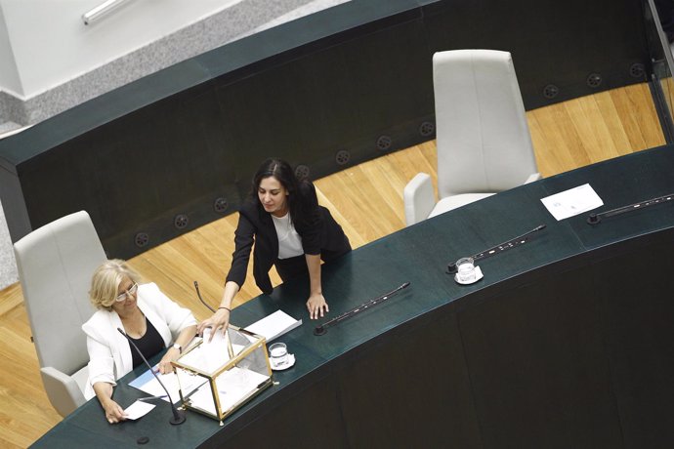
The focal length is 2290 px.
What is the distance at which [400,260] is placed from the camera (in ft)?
28.9

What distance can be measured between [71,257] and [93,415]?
160 centimetres

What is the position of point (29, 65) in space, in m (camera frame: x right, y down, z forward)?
(-1.77, -0.92, 13.24)

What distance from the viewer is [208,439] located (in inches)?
292

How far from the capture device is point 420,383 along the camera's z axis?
8364mm

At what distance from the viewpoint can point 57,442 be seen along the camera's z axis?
7615mm

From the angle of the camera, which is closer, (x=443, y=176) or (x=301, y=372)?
(x=301, y=372)

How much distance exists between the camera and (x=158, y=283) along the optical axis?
11.5 meters

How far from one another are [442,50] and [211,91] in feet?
4.71

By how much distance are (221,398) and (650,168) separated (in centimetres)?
240

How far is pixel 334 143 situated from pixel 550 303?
13.1 feet

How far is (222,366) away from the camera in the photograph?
7409 mm

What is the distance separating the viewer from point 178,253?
11812 millimetres

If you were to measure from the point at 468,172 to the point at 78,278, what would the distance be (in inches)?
87.4

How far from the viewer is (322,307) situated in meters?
8.41

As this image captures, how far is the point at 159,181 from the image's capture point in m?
11.6

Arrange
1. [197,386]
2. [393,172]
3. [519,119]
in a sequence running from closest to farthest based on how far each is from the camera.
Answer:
[197,386], [519,119], [393,172]

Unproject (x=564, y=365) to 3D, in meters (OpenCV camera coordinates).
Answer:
(0.86, 0.53, 8.67)

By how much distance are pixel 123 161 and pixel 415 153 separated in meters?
2.02

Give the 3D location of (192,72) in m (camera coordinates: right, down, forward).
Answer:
(-0.74, -0.78, 11.73)

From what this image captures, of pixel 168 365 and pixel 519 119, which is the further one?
pixel 519 119

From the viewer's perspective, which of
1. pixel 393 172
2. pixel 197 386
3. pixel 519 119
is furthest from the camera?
pixel 393 172

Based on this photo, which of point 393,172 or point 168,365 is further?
point 393,172
